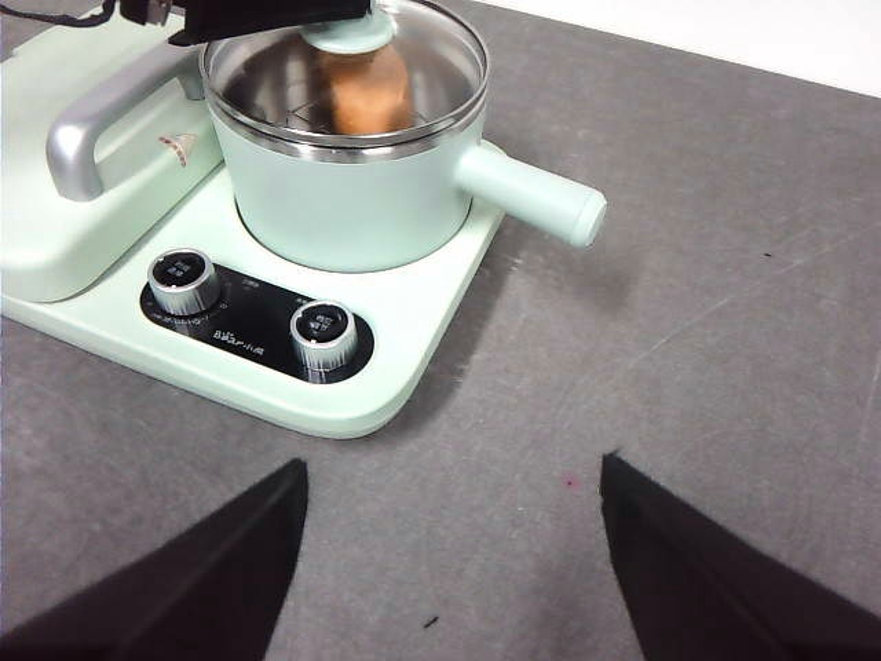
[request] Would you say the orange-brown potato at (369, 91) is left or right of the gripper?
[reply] left
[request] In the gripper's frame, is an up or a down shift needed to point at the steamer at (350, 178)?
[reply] up
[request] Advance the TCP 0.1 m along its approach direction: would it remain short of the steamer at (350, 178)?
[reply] yes
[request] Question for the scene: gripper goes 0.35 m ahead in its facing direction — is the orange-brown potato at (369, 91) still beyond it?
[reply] no
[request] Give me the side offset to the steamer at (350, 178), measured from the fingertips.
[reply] left by 0.051 m
